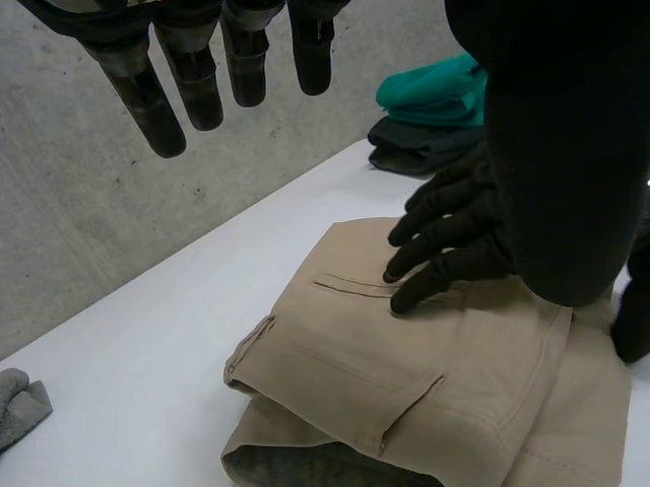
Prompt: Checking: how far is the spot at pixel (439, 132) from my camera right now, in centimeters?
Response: 58 cm

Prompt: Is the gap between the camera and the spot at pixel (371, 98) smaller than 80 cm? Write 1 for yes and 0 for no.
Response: 0

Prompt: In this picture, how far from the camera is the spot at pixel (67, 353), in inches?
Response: 20 in

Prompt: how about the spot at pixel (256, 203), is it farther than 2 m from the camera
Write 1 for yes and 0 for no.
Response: 0

